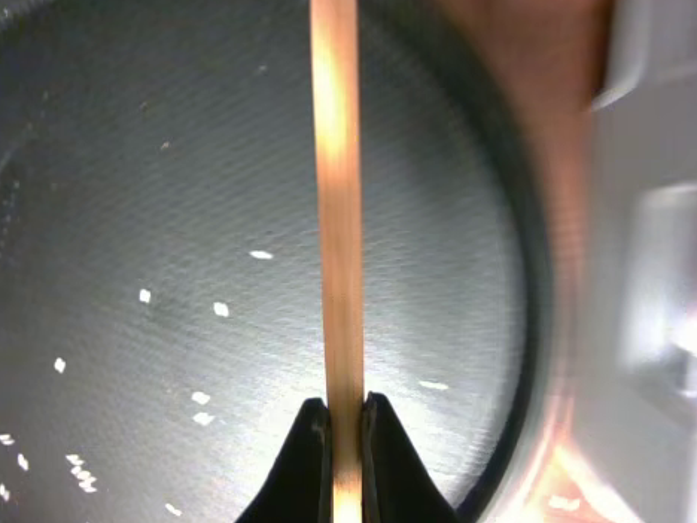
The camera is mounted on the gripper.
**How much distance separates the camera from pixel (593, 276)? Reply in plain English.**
Approximately 192 millimetres.

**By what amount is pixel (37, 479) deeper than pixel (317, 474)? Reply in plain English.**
Looks like 196 millimetres.

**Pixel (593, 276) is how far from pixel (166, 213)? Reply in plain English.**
Close to 194 millimetres.

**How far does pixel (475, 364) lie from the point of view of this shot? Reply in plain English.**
I'd say 223 millimetres.

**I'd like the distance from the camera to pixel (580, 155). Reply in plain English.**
That's 209 millimetres.

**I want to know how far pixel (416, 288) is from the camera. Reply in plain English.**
Roughly 222 millimetres.

